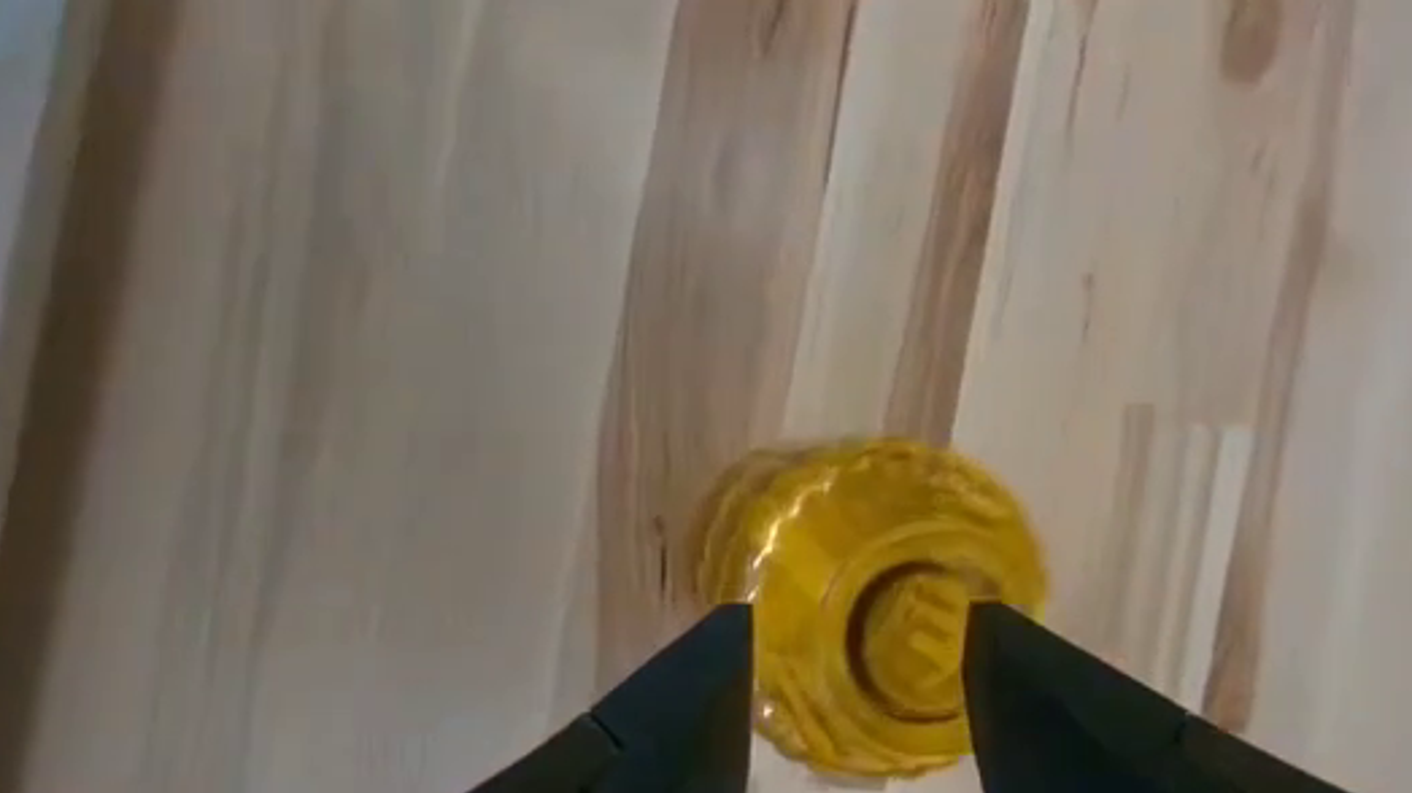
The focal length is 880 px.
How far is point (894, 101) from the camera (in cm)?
22.3
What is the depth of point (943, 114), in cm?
22.6
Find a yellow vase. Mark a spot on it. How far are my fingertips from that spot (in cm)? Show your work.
Where the fingertips would meet: at (872, 646), depth ~ 11.0 cm
Yellow vase: at (859, 535), depth ~ 13.2 cm
Ahead = object depth - fingertip depth = 13.2 - 11.0 = 2.2 cm
Right of the fingertips ~ 0.0 cm
Down from the fingertips ~ -1.3 cm
Distance = sqrt(ahead**2 + right**2 + down**2) = sqrt(2.2**2 + 0.0**2 + (-1.3)**2) = 2.6 cm
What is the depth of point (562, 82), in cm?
20.8
